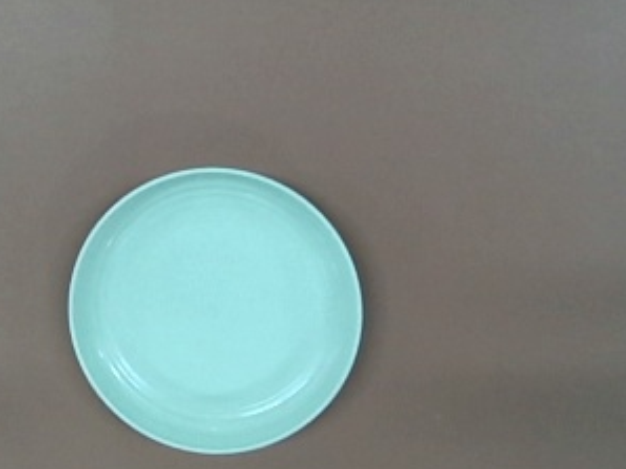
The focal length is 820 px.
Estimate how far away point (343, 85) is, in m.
0.54
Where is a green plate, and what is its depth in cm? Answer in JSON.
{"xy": [215, 310], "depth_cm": 56.8}
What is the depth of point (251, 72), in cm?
54.4
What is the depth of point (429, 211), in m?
0.55
